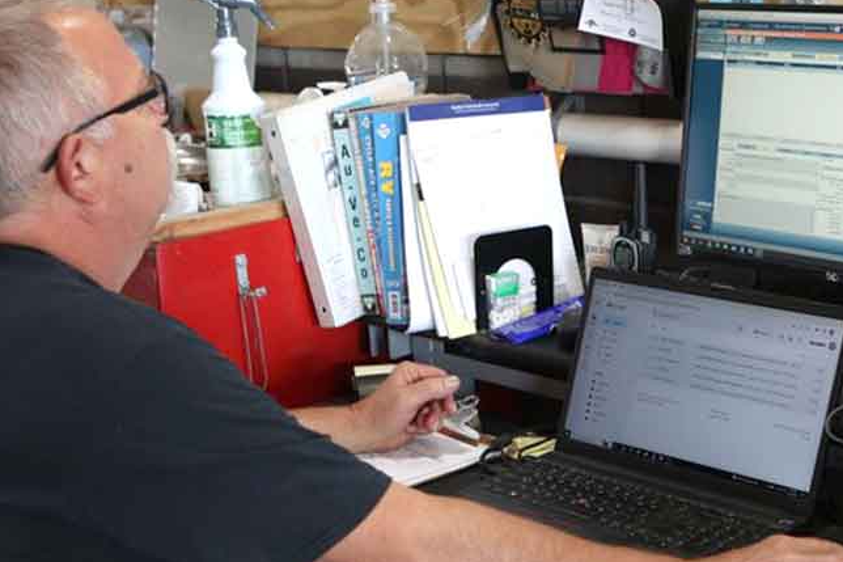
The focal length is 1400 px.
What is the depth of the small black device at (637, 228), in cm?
204.3
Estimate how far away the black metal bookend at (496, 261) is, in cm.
206.4
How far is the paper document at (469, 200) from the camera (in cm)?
206.4
